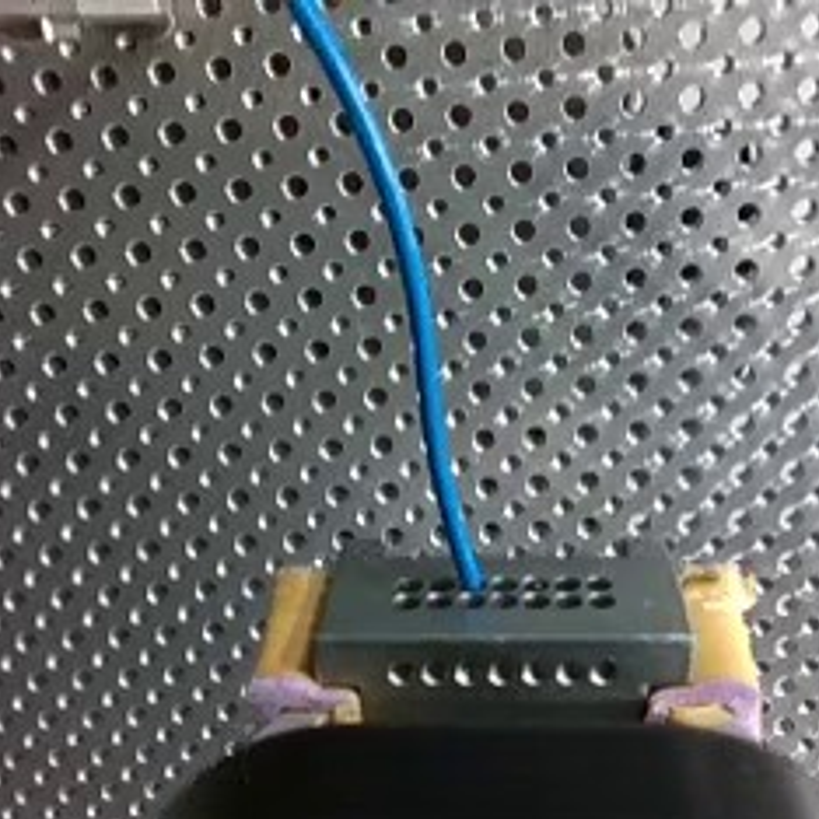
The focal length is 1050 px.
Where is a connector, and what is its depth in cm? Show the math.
Position in the image: (502, 635)
Edge pixels: (314, 629), (691, 643)
Size in pixels = sqrt((691 - 314)^2 + (643 - 629)^2) = 377 px
Real size: about 4.1 cm
Distance from the camera = focal length * real size / size in pixels = 1050 * 4.1 / 377 = 11.4 cm
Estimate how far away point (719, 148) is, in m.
0.37
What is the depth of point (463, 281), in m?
0.39
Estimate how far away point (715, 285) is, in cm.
38.6
